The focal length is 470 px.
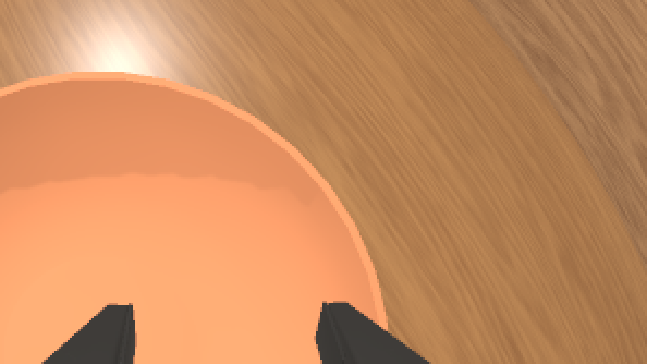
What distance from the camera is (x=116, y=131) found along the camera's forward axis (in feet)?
0.514

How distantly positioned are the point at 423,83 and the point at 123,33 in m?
0.159

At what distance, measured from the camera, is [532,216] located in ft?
0.805

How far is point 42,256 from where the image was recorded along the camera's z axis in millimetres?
152

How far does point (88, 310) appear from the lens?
0.152 meters

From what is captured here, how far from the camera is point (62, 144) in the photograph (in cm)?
15.1

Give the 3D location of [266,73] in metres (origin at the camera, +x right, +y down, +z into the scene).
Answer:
(-0.026, -0.052, 0.218)

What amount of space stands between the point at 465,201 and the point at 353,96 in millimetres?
76

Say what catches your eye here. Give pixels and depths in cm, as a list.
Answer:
- bowl (64, 245): 15.6 cm

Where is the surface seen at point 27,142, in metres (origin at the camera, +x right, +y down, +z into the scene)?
(-0.106, -0.015, 0.143)

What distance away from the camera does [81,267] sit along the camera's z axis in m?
0.157

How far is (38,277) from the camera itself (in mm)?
149

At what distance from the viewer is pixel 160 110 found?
15.5 centimetres
